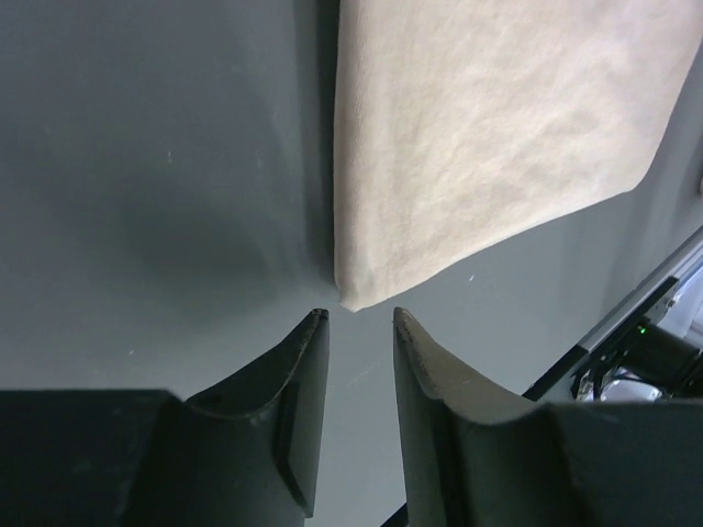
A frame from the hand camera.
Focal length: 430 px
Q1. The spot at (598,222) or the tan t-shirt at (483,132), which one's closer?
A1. the tan t-shirt at (483,132)

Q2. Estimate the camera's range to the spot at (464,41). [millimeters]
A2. approx. 138 millimeters

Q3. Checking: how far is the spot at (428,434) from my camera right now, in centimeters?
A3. approx. 6.7 centimeters

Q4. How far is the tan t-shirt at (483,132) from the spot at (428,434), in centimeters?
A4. approx. 12.7 centimeters

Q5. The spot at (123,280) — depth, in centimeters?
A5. approx. 11.8 centimeters

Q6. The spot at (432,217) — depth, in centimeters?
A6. approx. 16.4 centimeters

